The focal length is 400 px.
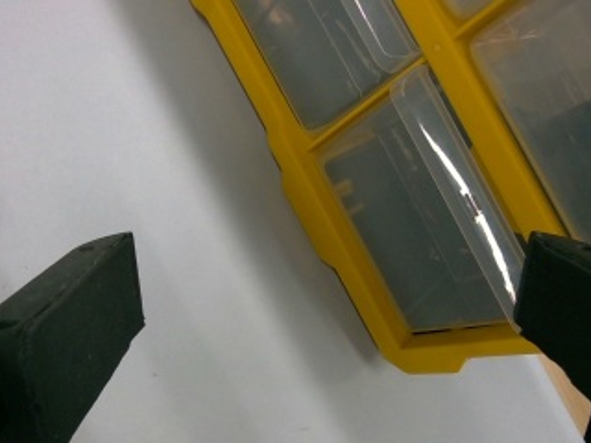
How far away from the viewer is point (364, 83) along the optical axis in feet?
0.61

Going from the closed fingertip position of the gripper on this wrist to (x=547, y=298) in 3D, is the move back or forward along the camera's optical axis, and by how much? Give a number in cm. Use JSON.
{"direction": "back", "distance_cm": 3.0}

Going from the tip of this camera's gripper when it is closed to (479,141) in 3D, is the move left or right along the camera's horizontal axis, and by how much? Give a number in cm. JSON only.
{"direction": "right", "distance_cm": 6.3}

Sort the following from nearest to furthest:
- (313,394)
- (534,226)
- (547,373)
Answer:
(534,226) < (313,394) < (547,373)

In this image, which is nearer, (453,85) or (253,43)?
(453,85)

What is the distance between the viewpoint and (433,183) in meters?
0.18

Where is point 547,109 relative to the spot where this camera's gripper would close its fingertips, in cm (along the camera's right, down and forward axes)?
(8.1, -4.6, 2.9)

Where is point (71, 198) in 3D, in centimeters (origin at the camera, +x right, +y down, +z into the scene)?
(-9.6, -1.0, 17.0)

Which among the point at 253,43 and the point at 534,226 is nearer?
the point at 534,226

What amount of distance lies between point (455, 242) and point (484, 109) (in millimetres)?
59

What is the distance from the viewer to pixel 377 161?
0.634 ft

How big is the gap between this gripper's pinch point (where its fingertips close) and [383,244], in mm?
103

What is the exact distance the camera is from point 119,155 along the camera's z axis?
0.19 m

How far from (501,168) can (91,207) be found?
170mm

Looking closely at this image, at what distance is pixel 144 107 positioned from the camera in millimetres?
203

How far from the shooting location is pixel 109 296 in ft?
0.22

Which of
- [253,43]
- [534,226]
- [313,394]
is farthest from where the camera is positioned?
[253,43]

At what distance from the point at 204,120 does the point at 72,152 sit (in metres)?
0.07

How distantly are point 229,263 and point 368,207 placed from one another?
76 mm

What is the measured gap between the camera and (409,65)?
0.539ft

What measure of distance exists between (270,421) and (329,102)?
0.521 feet

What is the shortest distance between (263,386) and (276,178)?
114 mm

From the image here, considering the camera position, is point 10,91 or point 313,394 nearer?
point 10,91

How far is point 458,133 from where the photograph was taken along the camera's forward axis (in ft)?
0.52

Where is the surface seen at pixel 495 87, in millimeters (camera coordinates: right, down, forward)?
(75, -50, 150)

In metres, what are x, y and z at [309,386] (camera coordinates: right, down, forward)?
(0.007, 0.084, 0.204)

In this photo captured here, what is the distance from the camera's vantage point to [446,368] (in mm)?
199
